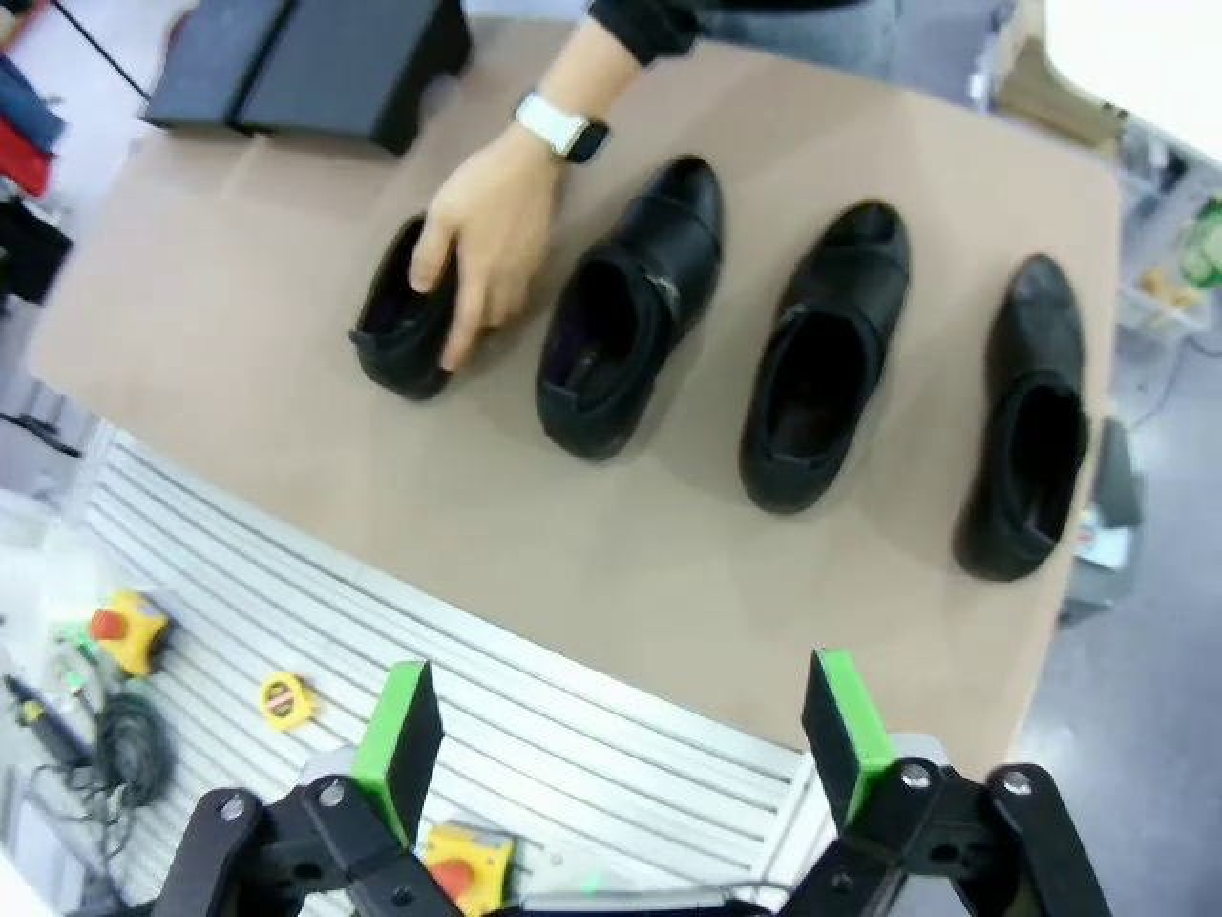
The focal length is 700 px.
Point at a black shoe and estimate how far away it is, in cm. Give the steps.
Pixel: (638, 291)
Edges: (574, 270), (685, 335)
Apparent size = sqrt((685 - 574)^2 + (335 - 270)^2) = 129 px
Actual size ≈ 9.1 cm
Distance from the camera = focal length * actual size / apparent size = 700 * 9.1 / 129 = 49.4 cm
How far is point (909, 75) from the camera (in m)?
1.498
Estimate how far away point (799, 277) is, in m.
0.483
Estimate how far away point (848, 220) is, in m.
0.511
